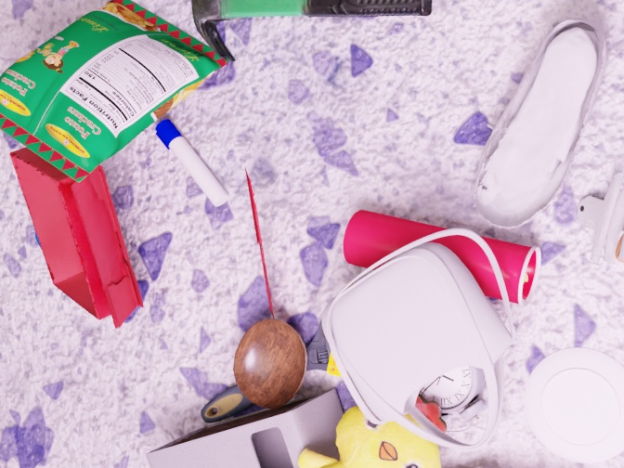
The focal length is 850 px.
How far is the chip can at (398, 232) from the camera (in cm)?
98.0
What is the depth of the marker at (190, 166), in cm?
111.6
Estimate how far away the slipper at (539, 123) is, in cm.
92.0
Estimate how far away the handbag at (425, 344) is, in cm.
91.0
